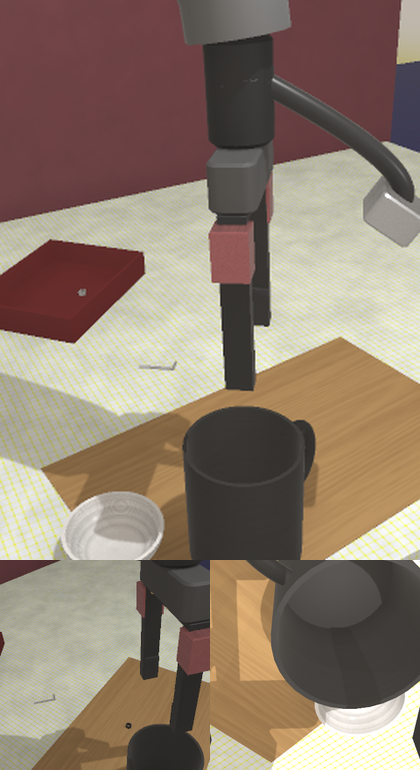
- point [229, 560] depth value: 0.266 meters
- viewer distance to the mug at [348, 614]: 0.291 meters
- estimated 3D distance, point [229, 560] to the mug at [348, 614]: 0.101 meters
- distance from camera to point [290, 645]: 0.230 meters
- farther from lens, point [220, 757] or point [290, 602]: Point [220, 757]
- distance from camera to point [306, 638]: 0.265 meters
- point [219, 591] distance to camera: 0.278 meters
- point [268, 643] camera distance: 0.305 meters
